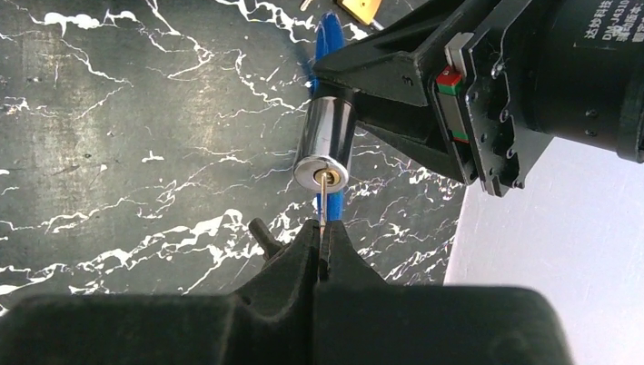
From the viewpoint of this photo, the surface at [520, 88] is 14.0 cm away.
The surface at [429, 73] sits 14.0 cm from the camera.
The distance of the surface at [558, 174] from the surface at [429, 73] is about 59.5 cm.
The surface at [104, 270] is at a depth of 31.2 cm.
